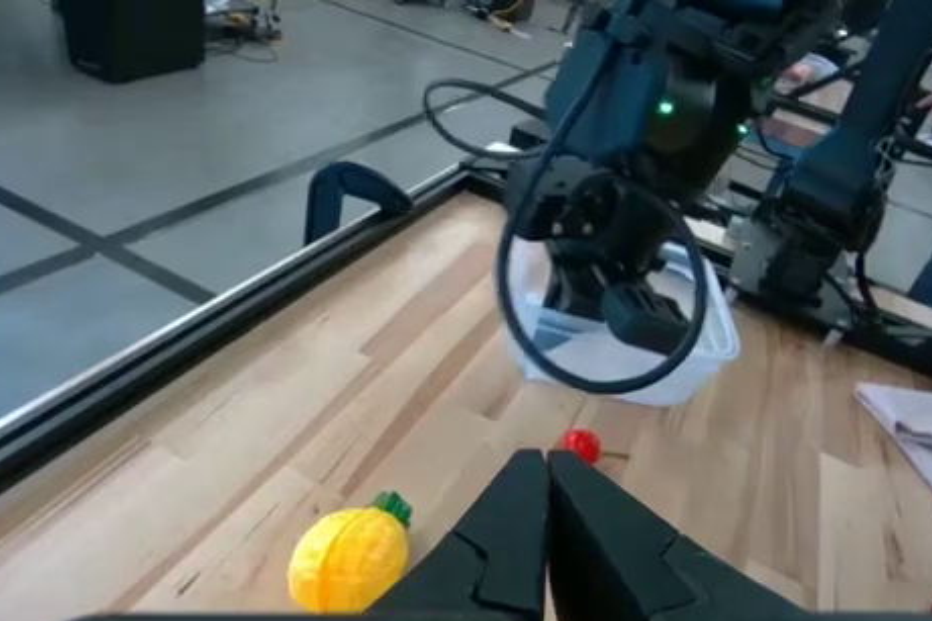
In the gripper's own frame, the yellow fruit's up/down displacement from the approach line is 4.7 in down.
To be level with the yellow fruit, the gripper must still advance 5.9 in.
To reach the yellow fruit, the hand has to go left.
